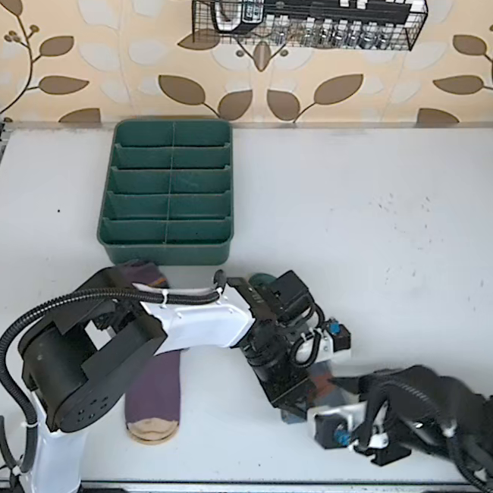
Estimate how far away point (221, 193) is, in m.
1.024
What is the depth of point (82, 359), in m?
0.505
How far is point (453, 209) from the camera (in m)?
1.094
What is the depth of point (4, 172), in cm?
116.8
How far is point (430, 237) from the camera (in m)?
1.048
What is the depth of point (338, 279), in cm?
104.2
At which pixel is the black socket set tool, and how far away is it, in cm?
(243, 1), 85.2 cm
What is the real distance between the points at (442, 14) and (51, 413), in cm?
94.8
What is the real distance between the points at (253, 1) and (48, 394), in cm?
61.5
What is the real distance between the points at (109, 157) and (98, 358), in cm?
62.1
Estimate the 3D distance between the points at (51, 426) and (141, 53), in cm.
77.4
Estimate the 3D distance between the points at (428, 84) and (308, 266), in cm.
47.1
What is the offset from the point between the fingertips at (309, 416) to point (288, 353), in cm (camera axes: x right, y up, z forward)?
-3.7, 10.7, -4.5
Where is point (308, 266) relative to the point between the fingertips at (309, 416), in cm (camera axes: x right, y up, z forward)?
3.2, 18.8, 23.4
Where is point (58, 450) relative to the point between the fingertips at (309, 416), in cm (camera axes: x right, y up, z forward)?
-29.3, 8.0, -27.1
